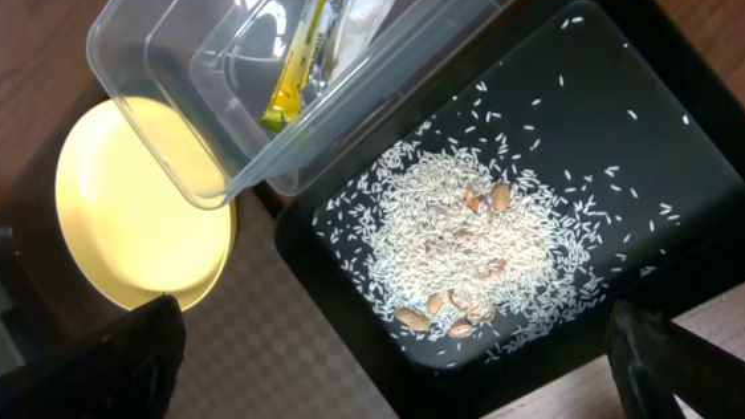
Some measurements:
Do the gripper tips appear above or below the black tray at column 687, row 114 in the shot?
below

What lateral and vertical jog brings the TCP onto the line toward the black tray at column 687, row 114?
174 millimetres right, 1 millimetre up

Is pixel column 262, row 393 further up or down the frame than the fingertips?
down

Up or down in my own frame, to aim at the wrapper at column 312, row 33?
up

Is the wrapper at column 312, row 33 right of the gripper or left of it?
left

